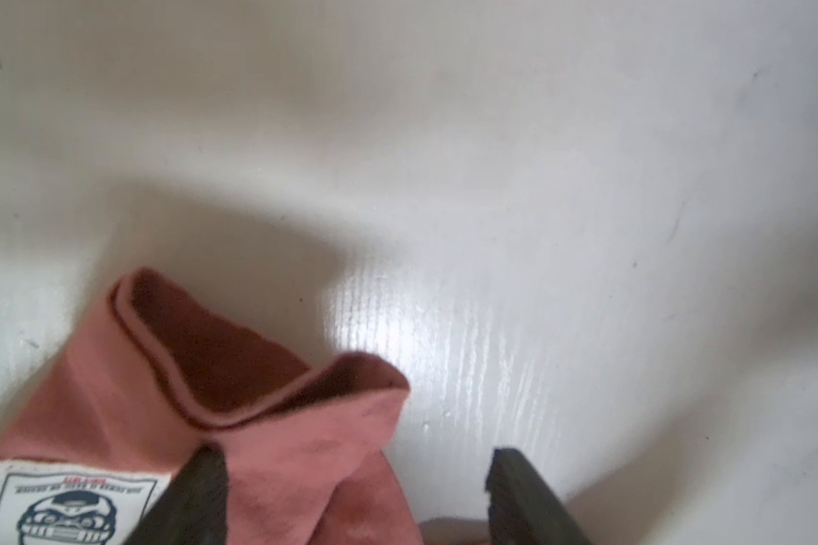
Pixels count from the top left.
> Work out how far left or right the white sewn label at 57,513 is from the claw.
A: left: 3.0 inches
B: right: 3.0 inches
A: left: 3.0 inches
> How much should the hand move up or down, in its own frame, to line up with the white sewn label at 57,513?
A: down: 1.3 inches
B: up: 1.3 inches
A: down: 1.3 inches
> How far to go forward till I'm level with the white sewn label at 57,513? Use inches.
0.6 inches
